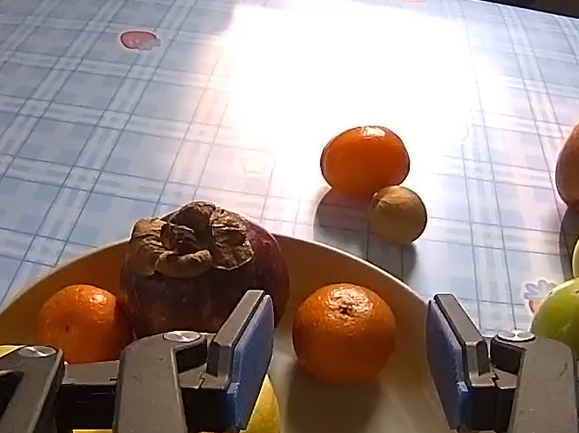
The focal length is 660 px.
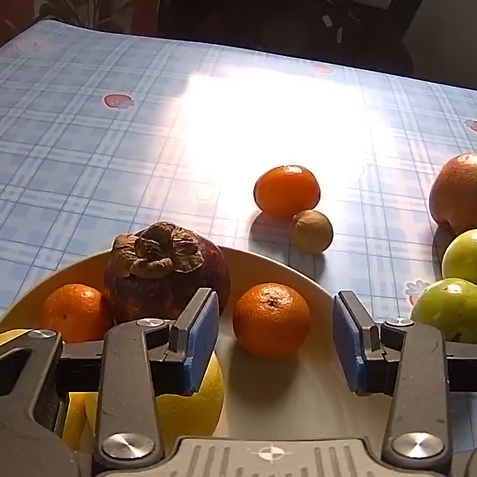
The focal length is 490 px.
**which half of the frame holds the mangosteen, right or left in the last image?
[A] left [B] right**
A

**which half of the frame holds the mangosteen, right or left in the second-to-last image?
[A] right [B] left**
B

